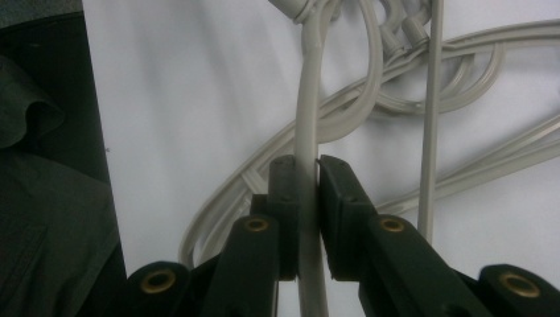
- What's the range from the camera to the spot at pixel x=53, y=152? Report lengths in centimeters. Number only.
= 29.4
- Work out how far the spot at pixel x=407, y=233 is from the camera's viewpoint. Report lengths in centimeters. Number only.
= 6.7
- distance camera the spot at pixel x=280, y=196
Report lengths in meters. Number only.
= 0.077
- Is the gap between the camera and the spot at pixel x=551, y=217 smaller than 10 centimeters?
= No.
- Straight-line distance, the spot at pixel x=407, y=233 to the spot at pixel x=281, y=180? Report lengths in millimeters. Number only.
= 37
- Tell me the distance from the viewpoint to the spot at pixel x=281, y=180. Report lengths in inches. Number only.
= 3.4
